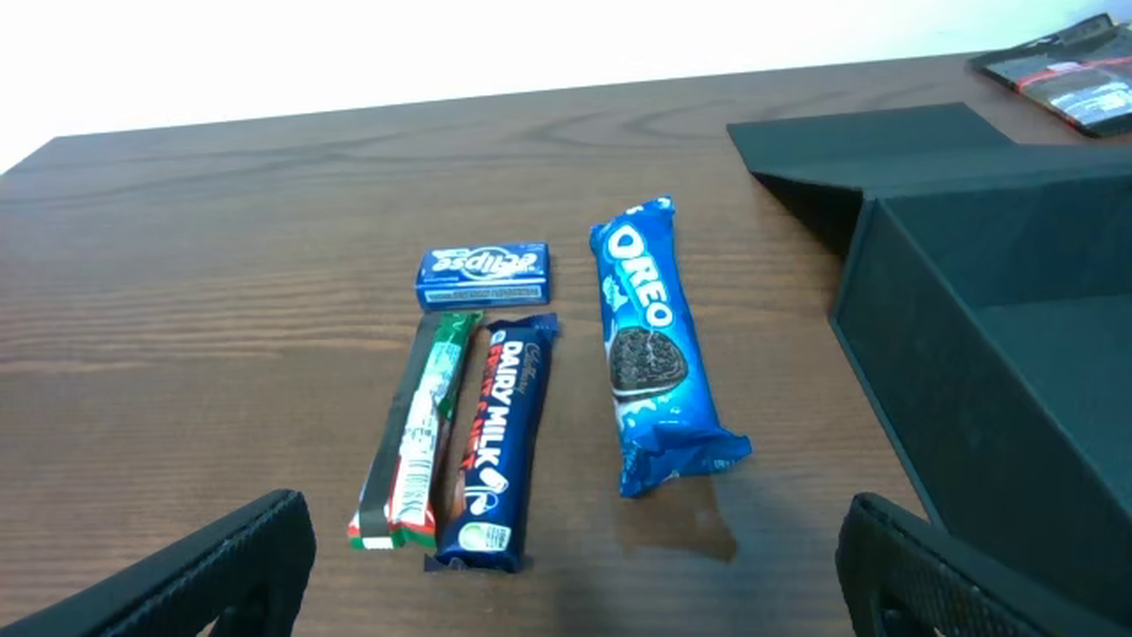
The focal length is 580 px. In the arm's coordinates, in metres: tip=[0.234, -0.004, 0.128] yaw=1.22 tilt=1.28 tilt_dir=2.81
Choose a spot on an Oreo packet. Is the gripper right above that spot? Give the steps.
Oreo packet: at (678, 443)
Spot straight below the gripper: below the picture
Gap right in the picture ≈ 0.035 m
Gap up in the picture ≈ 0.088 m
Picture right, in the arm's axes = (cos(yaw), sin(yaw)) = (cos(1.22), sin(1.22)) = (0.344, 0.939)
Picture up, in the arm's axes = (-sin(yaw), cos(yaw)) = (-0.939, 0.344)
Move = gap right · picture right + gap up · picture up = 0.035 · (0.344, 0.939) + 0.088 · (-0.939, 0.344) = (-0.071, 0.063) m
Target = tip + move = (0.234, -0.004) + (-0.071, 0.063) = (0.163, 0.059) m
Length of the move = √((-0.071)² + 0.063²) = 0.095 m
Lined up (within 0.02 m)? 0.095 ≥ 0.02, so no
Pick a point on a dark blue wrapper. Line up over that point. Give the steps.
Dark blue wrapper: at (485, 531)
Spot straight below the gripper: below the picture
Gap right in the picture ≈ -0.043 m
Gap up in the picture ≈ 0.062 m
Picture right, in the arm's axes = (cos(yaw), sin(yaw)) = (cos(1.22), sin(1.22)) = (0.344, 0.939)
Picture up, in the arm's axes = (-sin(yaw), cos(yaw)) = (-0.939, 0.344)
Move = gap right · picture right + gap up · picture up = -0.043 · (0.344, 0.939) + 0.062 · (-0.939, 0.344) = (-0.073, -0.019) m
Target = tip + move = (0.234, -0.004) + (-0.073, -0.019) = (0.161, -0.023) m
Length of the move = √((-0.073)² + (-0.019)²) = 0.075 m
Lined up to begin with (within 0.02 m)? 0.075 ≥ 0.02, so no
